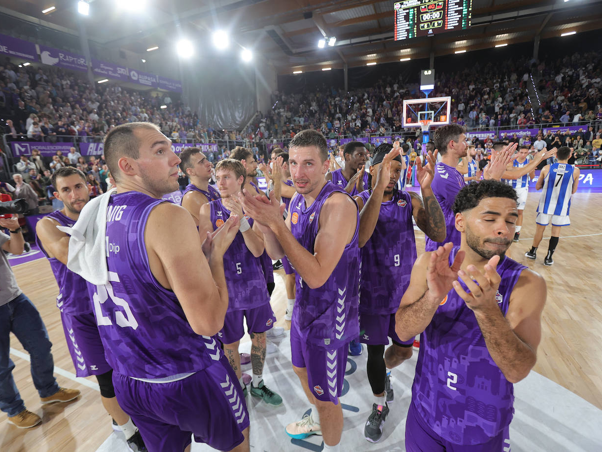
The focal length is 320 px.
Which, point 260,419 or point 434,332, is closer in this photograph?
point 434,332

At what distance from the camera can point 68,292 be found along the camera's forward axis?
2502 millimetres

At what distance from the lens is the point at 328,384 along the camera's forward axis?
2.16 metres

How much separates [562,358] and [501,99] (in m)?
22.1

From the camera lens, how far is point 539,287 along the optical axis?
4.63 feet

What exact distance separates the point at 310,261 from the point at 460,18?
14.2 m

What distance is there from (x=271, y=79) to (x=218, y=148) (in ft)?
33.7

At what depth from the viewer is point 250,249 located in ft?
8.85

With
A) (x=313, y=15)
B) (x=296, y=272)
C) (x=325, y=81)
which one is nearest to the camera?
(x=296, y=272)

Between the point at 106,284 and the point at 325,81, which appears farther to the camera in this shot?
the point at 325,81

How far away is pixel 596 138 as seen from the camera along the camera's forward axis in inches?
607

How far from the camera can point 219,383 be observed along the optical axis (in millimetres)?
1645

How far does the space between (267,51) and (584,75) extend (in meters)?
19.8

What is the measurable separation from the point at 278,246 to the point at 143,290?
1.01 metres

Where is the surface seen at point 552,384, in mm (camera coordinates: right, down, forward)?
(2420, 1519, 3028)

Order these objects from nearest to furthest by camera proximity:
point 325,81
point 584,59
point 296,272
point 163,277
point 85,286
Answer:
point 163,277, point 296,272, point 85,286, point 584,59, point 325,81

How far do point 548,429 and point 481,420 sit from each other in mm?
1759

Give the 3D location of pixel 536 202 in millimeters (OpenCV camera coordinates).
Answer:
(8863, -900, 11879)

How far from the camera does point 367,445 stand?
2528mm

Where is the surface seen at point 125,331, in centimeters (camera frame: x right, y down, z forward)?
(-84, 51, 152)

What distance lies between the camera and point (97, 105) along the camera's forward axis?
16.5 m

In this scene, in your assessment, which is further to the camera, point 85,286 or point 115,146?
point 85,286

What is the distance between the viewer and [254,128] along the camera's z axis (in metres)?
24.5
